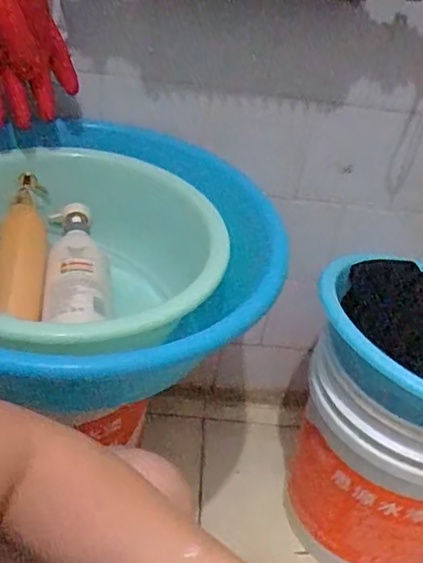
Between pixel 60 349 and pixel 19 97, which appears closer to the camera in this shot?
pixel 60 349

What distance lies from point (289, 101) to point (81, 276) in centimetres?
39.1

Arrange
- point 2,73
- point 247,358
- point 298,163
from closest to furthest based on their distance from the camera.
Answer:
point 2,73 < point 298,163 < point 247,358

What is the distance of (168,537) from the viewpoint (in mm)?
348

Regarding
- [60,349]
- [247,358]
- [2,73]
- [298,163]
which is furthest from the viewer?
[247,358]

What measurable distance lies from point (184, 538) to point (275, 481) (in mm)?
761

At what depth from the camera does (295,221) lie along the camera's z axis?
919 mm

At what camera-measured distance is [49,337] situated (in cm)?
50.2

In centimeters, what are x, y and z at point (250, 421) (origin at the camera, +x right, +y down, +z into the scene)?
(7.7, 27.7, 108.9)

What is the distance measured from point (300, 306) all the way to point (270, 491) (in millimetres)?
364

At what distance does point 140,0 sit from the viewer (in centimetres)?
70.7

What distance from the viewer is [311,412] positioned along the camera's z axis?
2.856 ft

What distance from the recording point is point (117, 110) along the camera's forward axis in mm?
838

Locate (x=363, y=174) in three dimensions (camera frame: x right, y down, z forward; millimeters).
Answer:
(229, -160, 858)

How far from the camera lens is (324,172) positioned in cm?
86.0

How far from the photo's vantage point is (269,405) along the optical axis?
108.0 cm

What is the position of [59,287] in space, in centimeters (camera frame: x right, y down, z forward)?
(-16.7, 0.7, 61.2)

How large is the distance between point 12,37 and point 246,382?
0.70 metres

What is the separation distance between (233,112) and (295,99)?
91mm

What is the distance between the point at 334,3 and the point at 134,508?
626 millimetres

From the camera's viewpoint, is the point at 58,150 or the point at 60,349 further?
the point at 58,150

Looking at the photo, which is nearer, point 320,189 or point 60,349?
point 60,349

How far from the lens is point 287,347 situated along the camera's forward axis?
3.420ft
